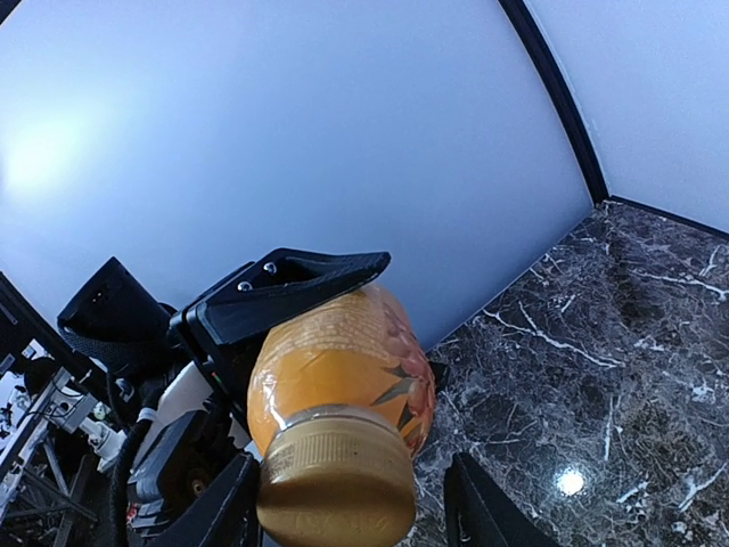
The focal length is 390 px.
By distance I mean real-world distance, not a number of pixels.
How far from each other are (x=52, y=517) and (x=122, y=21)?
3672mm

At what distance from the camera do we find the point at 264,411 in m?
0.11

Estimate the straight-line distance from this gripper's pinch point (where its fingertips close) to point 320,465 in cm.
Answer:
1.8

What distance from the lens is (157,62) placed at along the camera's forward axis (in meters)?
0.47

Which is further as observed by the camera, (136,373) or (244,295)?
(136,373)

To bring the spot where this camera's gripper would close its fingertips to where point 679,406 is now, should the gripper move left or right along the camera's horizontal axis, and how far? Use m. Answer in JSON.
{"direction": "right", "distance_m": 0.374}

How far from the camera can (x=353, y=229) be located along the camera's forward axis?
627 millimetres

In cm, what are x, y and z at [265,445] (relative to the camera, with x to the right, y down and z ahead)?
(-2.7, 5.2, 10.9)

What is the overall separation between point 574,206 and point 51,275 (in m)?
1.00

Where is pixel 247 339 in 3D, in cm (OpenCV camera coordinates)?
(-4.5, 2.8, 16.2)

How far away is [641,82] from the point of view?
16.85 inches

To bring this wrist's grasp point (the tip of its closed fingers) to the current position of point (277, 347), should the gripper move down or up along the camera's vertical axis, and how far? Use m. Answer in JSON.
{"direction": "up", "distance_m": 0.027}

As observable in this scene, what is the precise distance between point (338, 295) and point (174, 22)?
54.9 centimetres

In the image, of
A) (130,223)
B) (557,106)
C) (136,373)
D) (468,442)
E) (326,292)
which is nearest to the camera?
(326,292)

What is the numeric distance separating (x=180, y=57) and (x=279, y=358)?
543mm

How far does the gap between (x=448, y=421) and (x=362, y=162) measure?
0.41m

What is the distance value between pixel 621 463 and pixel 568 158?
0.57 m

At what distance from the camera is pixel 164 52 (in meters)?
0.47

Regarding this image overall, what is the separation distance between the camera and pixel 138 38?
1.460ft

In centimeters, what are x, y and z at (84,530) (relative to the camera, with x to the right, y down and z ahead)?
(-230.0, 218.7, 228.5)

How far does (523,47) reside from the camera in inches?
22.81

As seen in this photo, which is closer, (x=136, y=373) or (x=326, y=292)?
(x=326, y=292)

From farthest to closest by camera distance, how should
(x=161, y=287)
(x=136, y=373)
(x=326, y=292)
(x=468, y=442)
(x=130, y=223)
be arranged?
1. (x=161, y=287)
2. (x=130, y=223)
3. (x=468, y=442)
4. (x=136, y=373)
5. (x=326, y=292)

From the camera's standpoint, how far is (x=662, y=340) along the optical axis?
0.40 meters

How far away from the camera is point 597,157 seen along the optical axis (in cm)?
65.3

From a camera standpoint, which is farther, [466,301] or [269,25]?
[466,301]

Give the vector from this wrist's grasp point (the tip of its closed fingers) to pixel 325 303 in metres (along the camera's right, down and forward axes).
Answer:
(-0.011, -0.041, 0.056)
